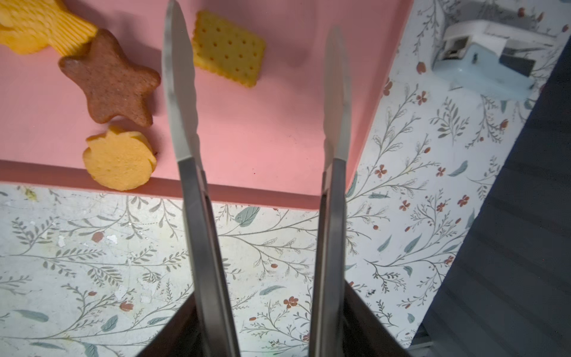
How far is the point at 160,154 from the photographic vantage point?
0.158 metres

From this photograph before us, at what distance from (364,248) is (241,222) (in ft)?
0.522

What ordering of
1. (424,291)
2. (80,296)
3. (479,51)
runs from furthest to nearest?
(424,291) → (80,296) → (479,51)

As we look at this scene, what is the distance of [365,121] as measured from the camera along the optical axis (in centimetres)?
18.1

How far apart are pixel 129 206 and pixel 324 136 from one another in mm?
178

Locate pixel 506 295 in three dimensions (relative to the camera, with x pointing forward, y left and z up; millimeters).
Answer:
(289, -333, -162)

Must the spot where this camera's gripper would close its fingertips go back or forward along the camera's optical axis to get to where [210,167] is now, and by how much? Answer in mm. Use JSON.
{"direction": "forward", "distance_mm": 75}

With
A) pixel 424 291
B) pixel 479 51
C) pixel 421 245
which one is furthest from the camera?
pixel 424 291

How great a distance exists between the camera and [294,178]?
19.2 cm

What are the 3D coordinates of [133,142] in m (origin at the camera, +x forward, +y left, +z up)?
(0.138, 0.099, 0.022)

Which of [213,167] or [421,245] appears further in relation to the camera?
[421,245]

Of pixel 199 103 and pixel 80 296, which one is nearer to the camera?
pixel 199 103

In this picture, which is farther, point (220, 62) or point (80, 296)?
point (80, 296)

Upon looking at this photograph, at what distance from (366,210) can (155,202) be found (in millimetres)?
216

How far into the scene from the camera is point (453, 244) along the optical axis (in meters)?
0.289

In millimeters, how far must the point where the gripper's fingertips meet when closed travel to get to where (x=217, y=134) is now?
116

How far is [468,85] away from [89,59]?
0.301 metres

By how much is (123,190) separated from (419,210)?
311 millimetres

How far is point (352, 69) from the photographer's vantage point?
16.9cm

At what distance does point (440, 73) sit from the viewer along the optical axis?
0.595 ft

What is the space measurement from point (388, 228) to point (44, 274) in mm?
347

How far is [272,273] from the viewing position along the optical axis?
230 mm

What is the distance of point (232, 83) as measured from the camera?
0.152 metres

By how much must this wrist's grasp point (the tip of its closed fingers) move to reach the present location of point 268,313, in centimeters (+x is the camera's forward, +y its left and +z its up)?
(15.5, 1.1, -11.0)

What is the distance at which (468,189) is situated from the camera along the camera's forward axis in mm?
257

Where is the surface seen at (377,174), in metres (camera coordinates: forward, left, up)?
(0.216, -0.109, 0.002)

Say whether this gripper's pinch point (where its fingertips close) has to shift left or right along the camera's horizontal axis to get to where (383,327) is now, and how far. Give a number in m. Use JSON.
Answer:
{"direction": "right", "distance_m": 0.034}
